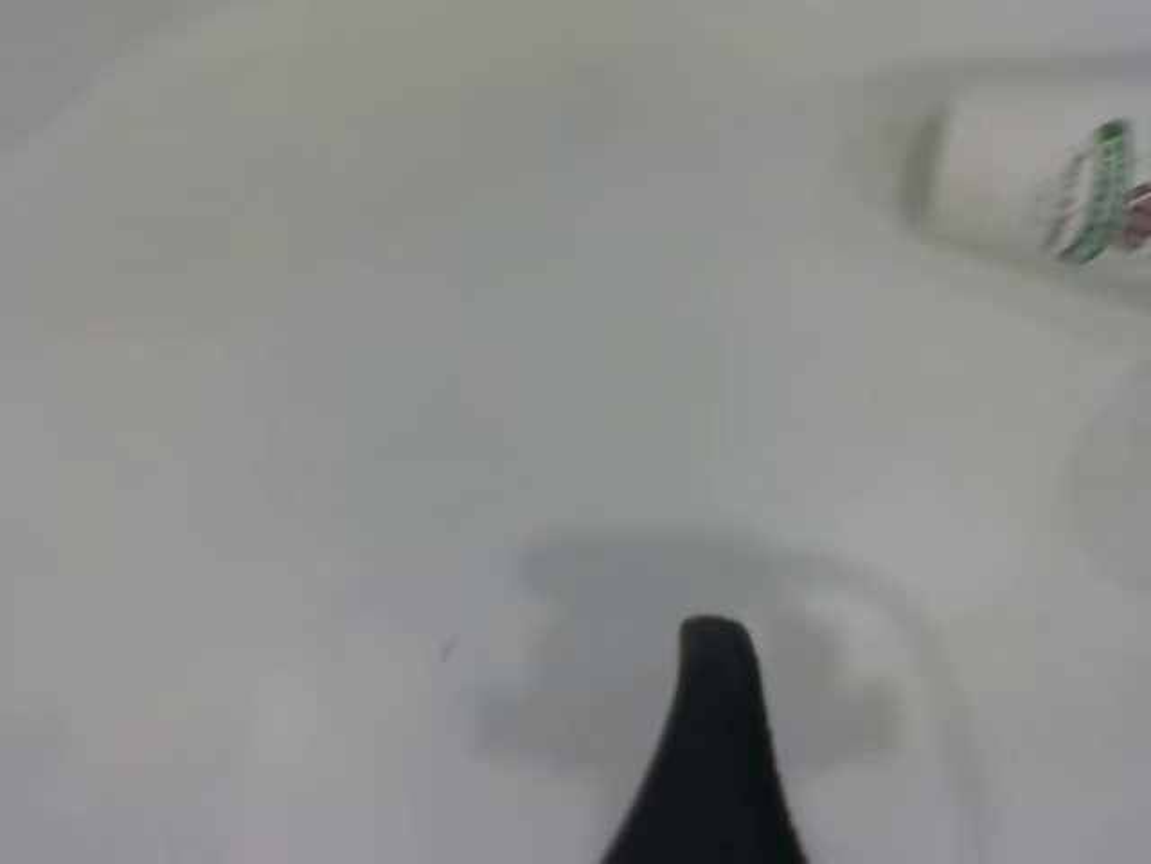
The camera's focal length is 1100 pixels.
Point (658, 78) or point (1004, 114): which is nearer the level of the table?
Point (658, 78).
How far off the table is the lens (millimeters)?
Roughly 472mm.
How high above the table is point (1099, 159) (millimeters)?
Roughly 63mm.
